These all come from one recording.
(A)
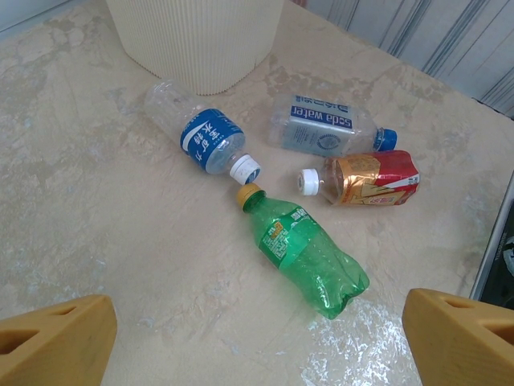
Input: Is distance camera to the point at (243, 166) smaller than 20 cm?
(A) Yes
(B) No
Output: (B)
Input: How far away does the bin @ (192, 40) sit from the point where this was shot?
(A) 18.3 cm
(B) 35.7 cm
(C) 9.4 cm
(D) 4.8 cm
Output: (B)
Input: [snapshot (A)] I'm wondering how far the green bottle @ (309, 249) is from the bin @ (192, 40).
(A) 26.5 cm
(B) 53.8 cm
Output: (A)
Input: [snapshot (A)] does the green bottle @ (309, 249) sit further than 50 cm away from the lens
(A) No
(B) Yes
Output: (A)
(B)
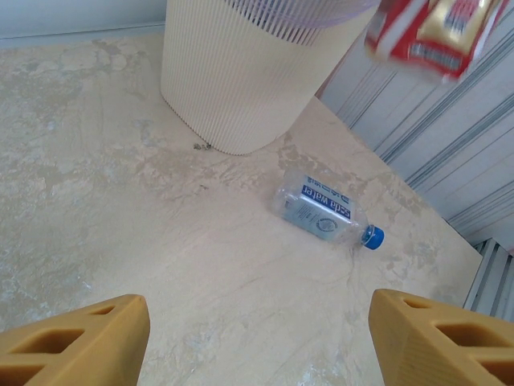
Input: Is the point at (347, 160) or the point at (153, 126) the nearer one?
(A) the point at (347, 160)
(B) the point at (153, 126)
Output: (B)
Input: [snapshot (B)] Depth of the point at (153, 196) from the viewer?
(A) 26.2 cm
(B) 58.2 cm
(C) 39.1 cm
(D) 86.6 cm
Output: (C)
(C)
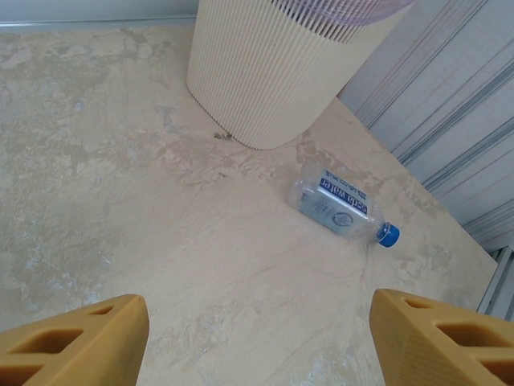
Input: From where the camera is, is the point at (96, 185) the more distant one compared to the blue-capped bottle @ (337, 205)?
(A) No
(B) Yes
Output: (A)
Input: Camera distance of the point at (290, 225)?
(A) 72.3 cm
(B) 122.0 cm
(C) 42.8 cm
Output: (C)
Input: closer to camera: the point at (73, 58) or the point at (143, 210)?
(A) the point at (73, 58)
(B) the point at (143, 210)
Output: (B)
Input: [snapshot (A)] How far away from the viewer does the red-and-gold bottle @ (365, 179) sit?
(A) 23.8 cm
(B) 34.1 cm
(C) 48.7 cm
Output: (B)
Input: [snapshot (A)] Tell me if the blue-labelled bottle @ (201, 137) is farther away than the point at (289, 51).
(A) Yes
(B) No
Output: (B)
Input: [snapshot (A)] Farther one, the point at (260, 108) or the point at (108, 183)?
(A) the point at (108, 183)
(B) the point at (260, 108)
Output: (B)
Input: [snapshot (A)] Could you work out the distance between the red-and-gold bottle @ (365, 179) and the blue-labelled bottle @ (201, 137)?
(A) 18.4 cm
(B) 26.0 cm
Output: (A)
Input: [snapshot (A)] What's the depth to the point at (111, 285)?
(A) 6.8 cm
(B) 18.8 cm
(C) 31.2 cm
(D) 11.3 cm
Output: (C)
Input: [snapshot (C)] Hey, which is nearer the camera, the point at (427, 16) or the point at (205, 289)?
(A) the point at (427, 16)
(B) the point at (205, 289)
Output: (B)
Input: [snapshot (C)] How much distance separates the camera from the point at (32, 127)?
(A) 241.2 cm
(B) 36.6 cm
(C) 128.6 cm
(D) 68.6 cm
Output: (B)
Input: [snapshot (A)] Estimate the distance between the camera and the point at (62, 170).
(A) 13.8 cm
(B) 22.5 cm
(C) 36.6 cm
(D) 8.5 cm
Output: (C)
